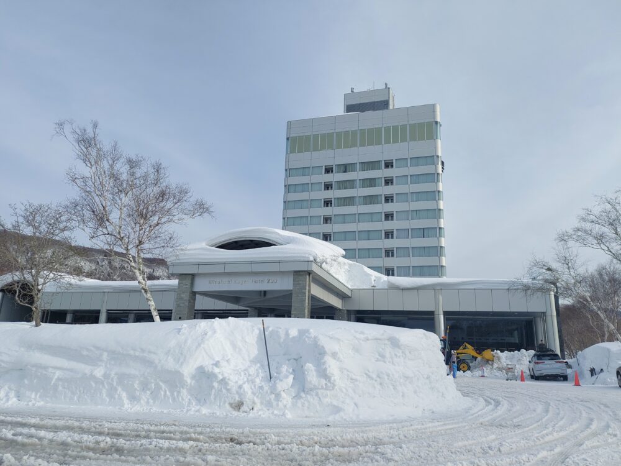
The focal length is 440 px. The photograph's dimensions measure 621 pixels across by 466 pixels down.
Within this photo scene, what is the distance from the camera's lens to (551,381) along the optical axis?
2192 cm

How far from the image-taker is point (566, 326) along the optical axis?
177ft

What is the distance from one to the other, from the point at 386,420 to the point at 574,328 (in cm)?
5241

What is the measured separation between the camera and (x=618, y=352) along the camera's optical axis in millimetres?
21062

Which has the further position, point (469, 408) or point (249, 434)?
point (469, 408)

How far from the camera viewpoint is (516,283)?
1174 inches

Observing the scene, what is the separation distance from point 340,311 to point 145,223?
51.8 ft

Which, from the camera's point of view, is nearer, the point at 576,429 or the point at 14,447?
the point at 14,447

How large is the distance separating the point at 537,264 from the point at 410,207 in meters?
34.1

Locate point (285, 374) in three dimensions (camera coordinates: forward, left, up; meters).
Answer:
(9.96, 0.57, -3.20)

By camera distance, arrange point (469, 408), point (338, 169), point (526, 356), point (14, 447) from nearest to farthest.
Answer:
point (14, 447) → point (469, 408) → point (526, 356) → point (338, 169)

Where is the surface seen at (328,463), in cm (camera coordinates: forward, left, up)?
(533, -21, -278)

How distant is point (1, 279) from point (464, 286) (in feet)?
107

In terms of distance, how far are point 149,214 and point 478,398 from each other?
15.0m

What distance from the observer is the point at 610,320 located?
35844 millimetres

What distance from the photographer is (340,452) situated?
586cm

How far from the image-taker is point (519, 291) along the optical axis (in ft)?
97.9

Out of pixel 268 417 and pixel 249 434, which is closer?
pixel 249 434

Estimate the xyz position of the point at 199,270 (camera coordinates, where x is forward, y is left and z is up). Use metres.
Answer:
(22.77, 5.74, -1.94)

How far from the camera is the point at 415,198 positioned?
63.0 m

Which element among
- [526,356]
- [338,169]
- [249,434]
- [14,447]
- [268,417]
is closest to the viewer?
[14,447]

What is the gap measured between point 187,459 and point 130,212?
1614 cm

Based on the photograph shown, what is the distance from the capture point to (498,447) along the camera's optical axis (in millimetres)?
6230
